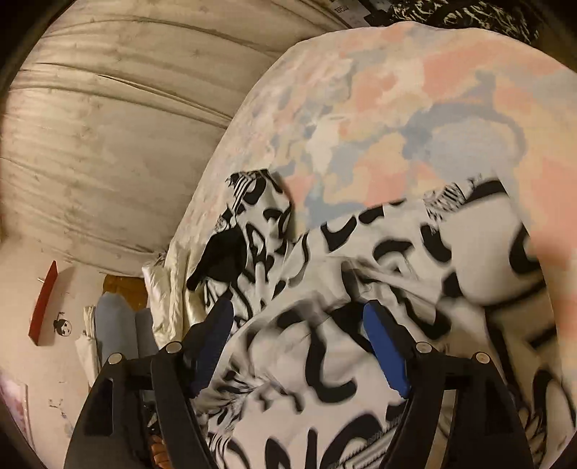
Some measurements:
Input: depth of the spot at <117, 348>
Tell me briefly.
Output: The camera is separated from the spot at <117, 348> by 81cm.
Input: Depth of the spot at <218, 108> from the viewer? Tell me briefly.
Output: In camera coordinates, the spot at <218, 108> has a depth of 107cm.
Input: Where along the depth axis is the spot at <196, 106>, counting from the camera? Tell me briefly.
Output: The camera sees the spot at <196, 106> at a depth of 101cm.
Input: How far is the spot at <196, 106> away from the spot at <208, 143>? Tell me briefly.
Output: A string stretched from the spot at <196, 106> to the spot at <208, 143> would measure 25cm.
Input: Is the spot at <208, 143> less than 60cm away from where the picture was taken?
Output: No.
Input: Where along the depth axis is the spot at <231, 106>, counting from the camera? Tell me briefly.
Output: Seen from the camera, the spot at <231, 106> lies at a depth of 109cm.
Input: what is distance of the spot at <220, 101> to the camera
Tell me briefly.
Output: Seen from the camera, the spot at <220, 101> lies at a depth of 104cm.
